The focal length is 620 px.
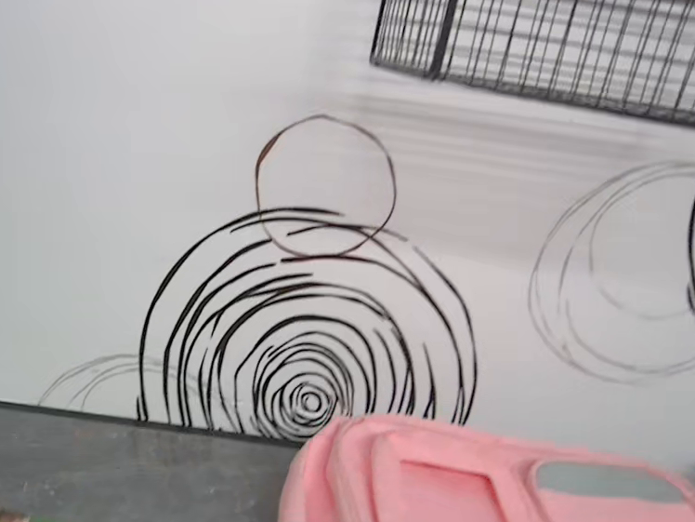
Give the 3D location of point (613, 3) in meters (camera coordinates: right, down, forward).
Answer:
(0.181, -0.172, 0.501)

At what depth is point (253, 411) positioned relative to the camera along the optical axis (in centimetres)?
58.7

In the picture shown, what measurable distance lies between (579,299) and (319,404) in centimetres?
24.8

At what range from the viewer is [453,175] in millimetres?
559

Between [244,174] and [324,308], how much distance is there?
0.448 feet

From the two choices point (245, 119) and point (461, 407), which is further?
point (461, 407)

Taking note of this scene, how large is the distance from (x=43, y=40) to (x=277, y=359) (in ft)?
1.081

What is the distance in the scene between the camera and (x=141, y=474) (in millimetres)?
468

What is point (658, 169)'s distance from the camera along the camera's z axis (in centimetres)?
58.6

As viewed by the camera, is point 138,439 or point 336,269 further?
point 336,269

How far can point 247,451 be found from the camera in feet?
1.740

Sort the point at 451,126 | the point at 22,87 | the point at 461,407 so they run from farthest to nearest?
1. the point at 461,407
2. the point at 451,126
3. the point at 22,87

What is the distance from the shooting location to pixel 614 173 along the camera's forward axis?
581mm

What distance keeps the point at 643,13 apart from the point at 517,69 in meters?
0.091

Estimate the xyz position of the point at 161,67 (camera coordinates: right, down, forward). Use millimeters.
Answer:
(-154, -147, 488)

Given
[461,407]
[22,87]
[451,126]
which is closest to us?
[22,87]

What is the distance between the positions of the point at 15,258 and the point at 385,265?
0.332 meters

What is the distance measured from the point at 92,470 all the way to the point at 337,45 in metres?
0.370

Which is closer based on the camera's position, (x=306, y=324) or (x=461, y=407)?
(x=306, y=324)

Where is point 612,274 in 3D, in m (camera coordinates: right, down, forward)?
(0.222, 0.012, 0.610)

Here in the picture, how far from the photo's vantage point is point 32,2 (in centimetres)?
45.4

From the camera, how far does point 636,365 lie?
2.099 feet

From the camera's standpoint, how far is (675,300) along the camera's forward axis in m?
0.626
